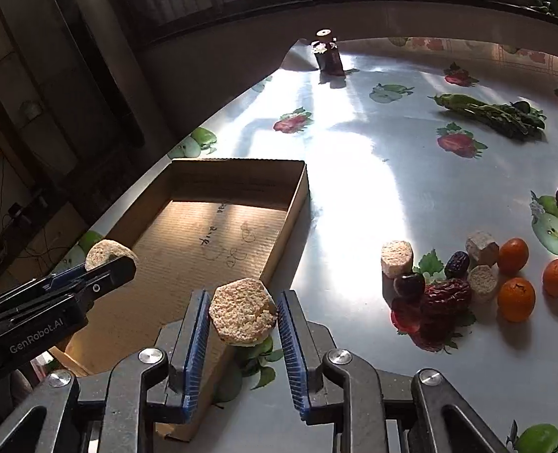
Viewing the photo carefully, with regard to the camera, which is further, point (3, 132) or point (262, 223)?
point (3, 132)

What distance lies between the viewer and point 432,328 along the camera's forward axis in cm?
21.0

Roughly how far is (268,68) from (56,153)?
4.706 ft

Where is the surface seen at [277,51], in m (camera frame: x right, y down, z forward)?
(0.014, -0.883, 1.359)

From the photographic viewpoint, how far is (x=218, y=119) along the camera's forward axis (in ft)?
1.707

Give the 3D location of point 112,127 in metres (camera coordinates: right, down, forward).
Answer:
(-1.106, -0.673, 1.757)

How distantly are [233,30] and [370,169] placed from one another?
1431mm

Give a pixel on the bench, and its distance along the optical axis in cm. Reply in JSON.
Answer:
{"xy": [394, 173], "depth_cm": 34.2}

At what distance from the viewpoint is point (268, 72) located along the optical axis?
1.475m

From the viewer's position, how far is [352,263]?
273 mm

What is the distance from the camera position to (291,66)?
0.659m

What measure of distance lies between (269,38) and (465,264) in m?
1.474

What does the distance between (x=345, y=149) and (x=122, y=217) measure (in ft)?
0.999

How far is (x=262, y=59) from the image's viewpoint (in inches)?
56.15

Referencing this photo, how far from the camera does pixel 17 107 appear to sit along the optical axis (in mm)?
1239

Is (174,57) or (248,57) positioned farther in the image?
(174,57)

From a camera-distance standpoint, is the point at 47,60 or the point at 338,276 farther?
the point at 47,60

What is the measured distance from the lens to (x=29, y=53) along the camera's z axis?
114.6 cm

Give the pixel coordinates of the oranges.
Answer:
(515,298)
